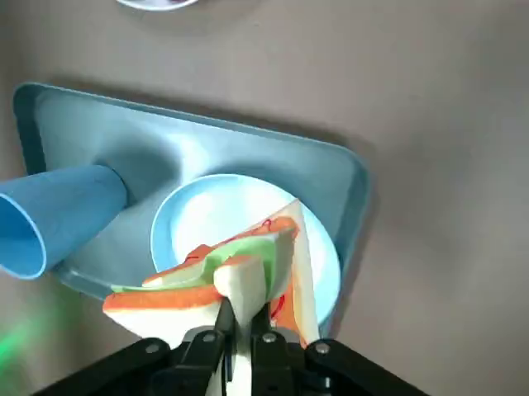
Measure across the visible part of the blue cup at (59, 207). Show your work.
Physical size ≈ 7.2 cm
Edge pixels: (52, 171), (68, 254)
Size in the image = √((68 − 52)² + (254 − 171)²) = 85 px
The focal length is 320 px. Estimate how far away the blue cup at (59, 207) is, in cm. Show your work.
Distance = focal length × physical size ÷ size in the image = 320 × 7.2 ÷ 85 = 27.1 cm
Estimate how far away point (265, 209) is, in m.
0.277
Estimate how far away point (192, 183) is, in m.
0.274
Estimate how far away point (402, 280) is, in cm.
28.9
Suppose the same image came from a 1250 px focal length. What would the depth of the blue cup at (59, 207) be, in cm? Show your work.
Distance = focal length × physical size ÷ size in the image = 1250 × 7.2 ÷ 85 = 105.9 cm
